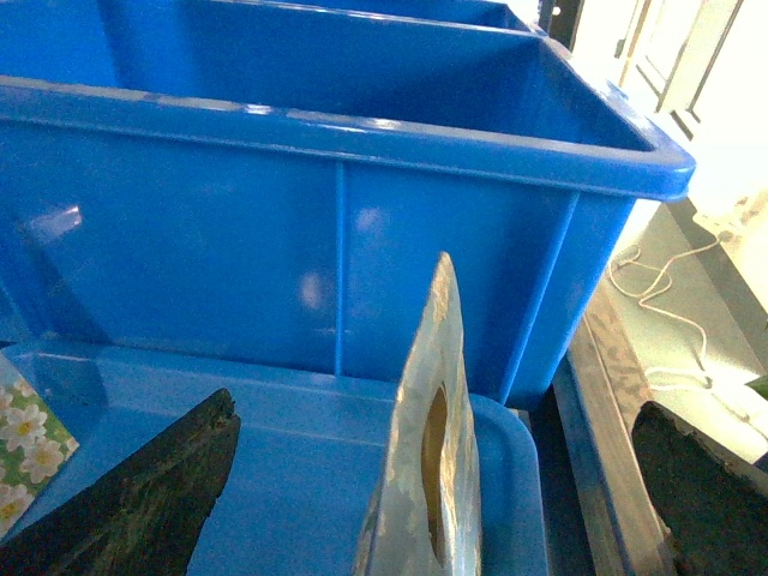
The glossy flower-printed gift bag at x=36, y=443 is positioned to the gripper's left.
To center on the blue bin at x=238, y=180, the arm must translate left.
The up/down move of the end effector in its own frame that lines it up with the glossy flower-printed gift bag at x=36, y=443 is 111 millimeters down.
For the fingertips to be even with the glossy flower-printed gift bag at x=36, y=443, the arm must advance 88 millimeters.
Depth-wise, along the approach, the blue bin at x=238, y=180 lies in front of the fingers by 122 millimeters.
